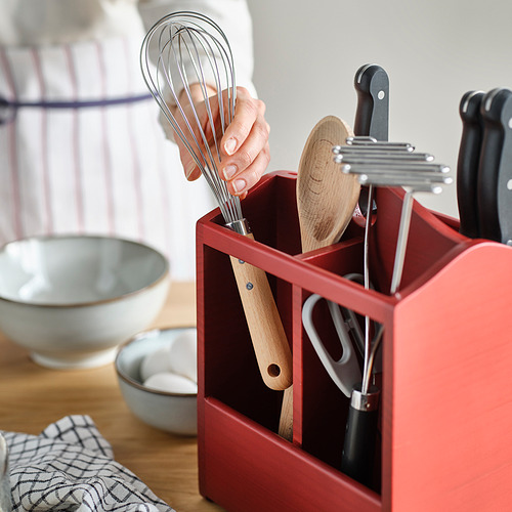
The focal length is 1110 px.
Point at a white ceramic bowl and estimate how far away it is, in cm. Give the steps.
Position in the image: (153, 398)
Opposite edges: (131, 340), (177, 433)
Size in pixels = sqrt((177 - 131)^2 + (433 - 340)^2) = 104 px
Real size ≈ 9.2 cm
Distance from the camera = focal length * real size / size in pixels = 1110 * 9.2 / 104 = 98.2 cm
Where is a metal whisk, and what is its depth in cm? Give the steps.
Position in the image: (202, 140)
Opposite edges: (171, 14), (288, 435)
Size in pixels = sqrt((288 - 171)^2 + (435 - 14)^2) = 437 px
Real size ≈ 37.8 cm
Distance from the camera = focal length * real size / size in pixels = 1110 * 37.8 / 437 = 96.0 cm
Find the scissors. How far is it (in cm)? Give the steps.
Position in the image: (345, 336)
Opposite edges: (345, 275), (349, 396)
Size in pixels = sqrt((349 - 345)^2 + (396 - 275)^2) = 121 px
Real size ≈ 8.6 cm
Distance from the camera = focal length * real size / size in pixels = 1110 * 8.6 / 121 = 78.9 cm
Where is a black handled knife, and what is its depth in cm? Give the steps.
Position in the image: (469, 162)
Opposite edges: (467, 236), (471, 91)
Size in pixels = sqrt((471 - 467)^2 + (236 - 91)^2) = 145 px
Real size ≈ 10.0 cm
Distance from the camera = focal length * real size / size in pixels = 1110 * 10.0 / 145 = 76.6 cm
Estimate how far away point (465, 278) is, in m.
0.729
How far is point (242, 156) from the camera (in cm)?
89.2
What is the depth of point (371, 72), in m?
0.809
